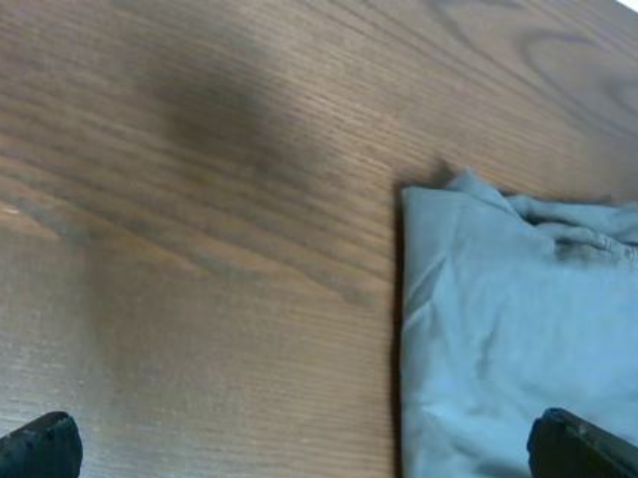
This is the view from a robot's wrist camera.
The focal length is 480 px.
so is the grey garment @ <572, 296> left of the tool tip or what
No.
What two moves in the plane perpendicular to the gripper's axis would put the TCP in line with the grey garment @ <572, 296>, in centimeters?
19 centimeters to the right; 10 centimeters down.
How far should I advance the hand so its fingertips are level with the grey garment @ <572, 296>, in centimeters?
Approximately 23 centimeters.
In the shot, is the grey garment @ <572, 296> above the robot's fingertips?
Yes.
